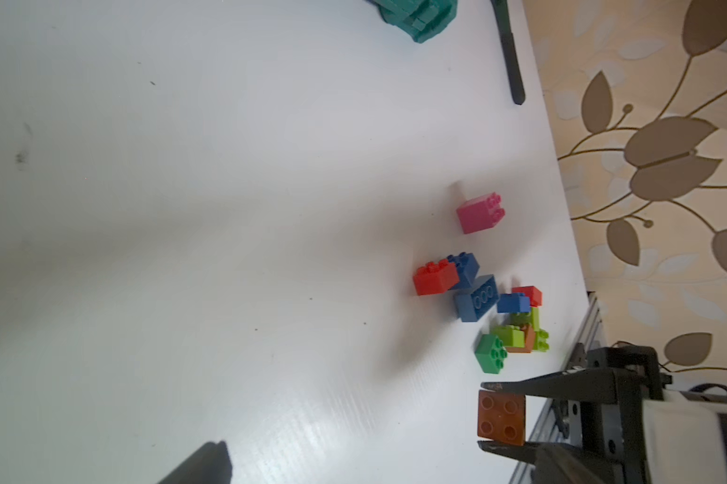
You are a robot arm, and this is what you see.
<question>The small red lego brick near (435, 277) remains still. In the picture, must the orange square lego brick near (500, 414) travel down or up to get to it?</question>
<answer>up</answer>
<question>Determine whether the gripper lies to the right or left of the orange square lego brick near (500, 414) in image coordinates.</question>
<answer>left</answer>
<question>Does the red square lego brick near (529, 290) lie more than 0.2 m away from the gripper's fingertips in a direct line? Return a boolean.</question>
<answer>true</answer>
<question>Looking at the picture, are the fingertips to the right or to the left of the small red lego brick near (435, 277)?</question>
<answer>left</answer>
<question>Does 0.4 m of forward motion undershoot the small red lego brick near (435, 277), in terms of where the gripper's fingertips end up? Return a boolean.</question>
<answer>false</answer>
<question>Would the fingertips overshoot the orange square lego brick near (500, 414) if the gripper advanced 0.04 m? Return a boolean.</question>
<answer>false</answer>
